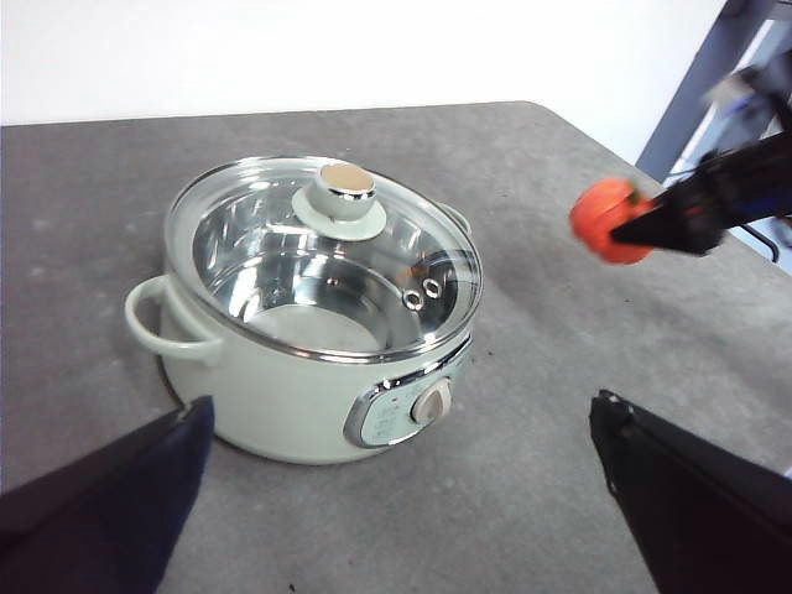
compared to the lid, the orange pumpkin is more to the right in this shot.
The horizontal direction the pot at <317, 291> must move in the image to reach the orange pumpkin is right.
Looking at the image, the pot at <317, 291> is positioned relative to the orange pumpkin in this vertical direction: down.
